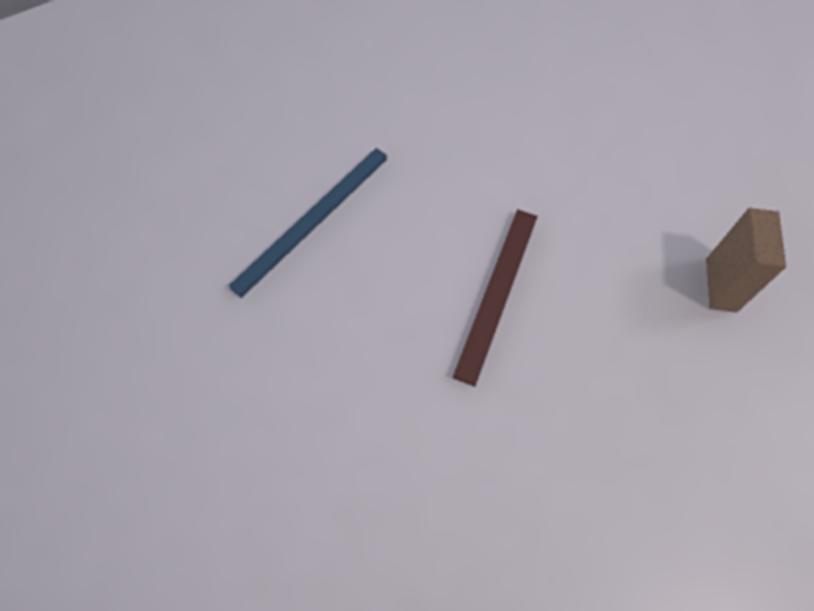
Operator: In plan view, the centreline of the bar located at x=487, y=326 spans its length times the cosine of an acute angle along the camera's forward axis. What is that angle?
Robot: 20°
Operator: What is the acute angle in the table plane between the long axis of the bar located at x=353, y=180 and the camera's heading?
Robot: 38°
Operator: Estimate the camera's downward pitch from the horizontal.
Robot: 64°
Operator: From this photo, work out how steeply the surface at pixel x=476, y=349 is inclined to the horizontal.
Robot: 0°
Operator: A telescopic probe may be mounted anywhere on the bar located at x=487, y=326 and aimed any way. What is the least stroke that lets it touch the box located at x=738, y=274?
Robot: 10.0 centimetres
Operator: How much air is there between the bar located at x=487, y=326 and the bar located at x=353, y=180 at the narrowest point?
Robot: 8.7 centimetres
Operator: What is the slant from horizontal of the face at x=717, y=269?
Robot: 90°
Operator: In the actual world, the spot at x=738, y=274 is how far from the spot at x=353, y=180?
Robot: 22.0 centimetres
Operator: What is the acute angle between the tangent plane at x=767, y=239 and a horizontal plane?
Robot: 0°
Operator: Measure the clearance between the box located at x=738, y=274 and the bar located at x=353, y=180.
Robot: 19.9 centimetres
